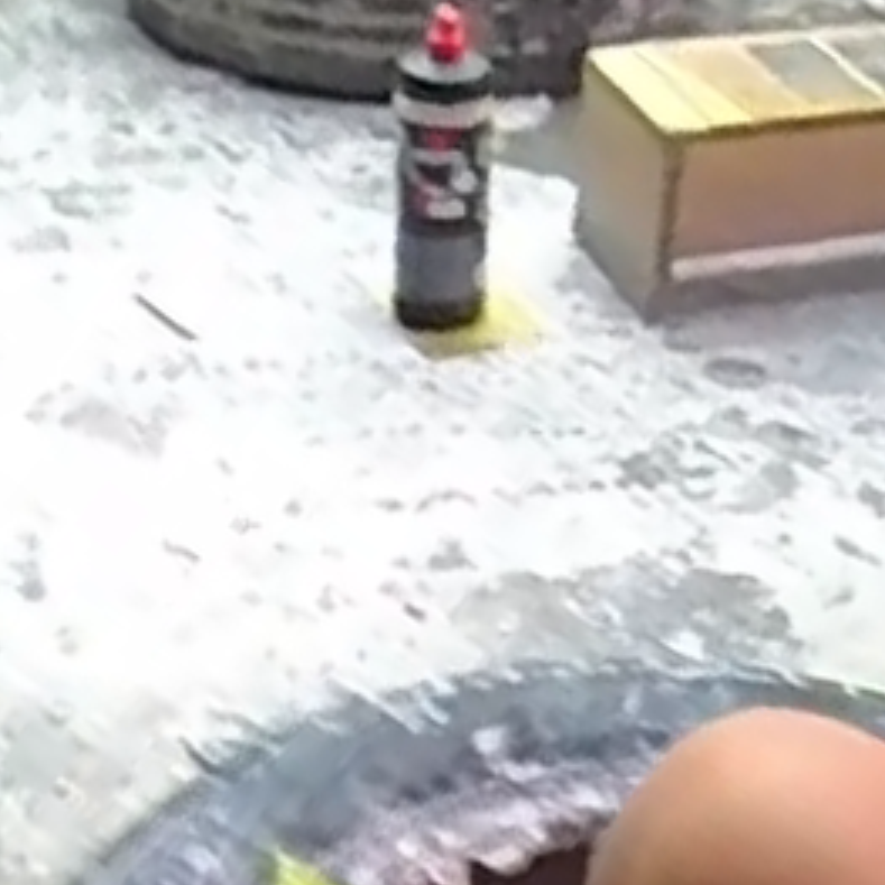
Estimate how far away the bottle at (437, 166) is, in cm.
168.8
